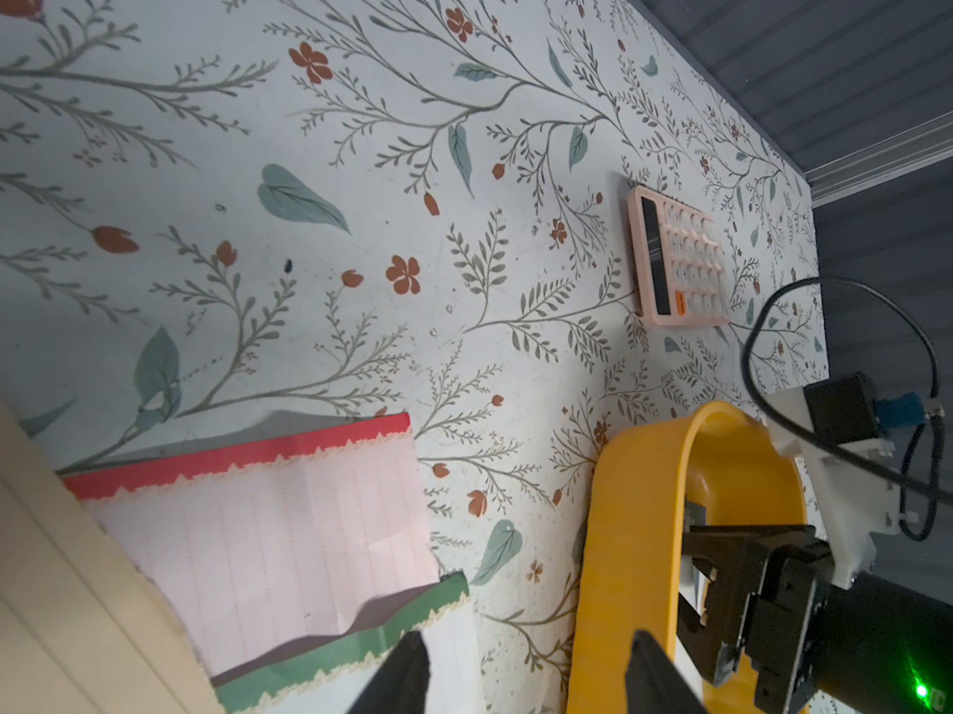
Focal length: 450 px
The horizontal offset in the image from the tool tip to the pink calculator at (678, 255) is 10.9 centimetres to the right.
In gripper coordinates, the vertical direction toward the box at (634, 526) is down.
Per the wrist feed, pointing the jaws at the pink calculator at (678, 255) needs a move up.
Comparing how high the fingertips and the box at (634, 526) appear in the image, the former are lower.
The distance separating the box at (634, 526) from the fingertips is 12.8 centimetres.
